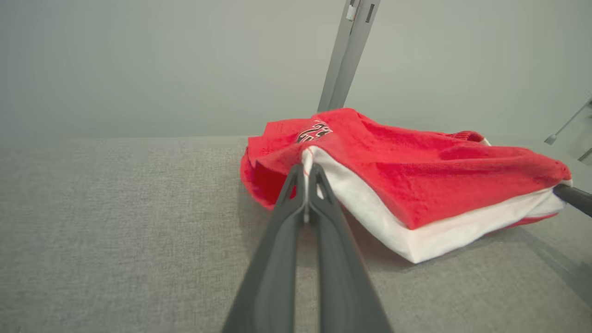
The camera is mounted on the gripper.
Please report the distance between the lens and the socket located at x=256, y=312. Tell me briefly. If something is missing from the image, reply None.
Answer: None
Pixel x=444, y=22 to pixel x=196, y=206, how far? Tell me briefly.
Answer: ~63 centimetres
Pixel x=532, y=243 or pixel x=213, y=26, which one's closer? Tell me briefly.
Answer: The closer one is pixel x=532, y=243.
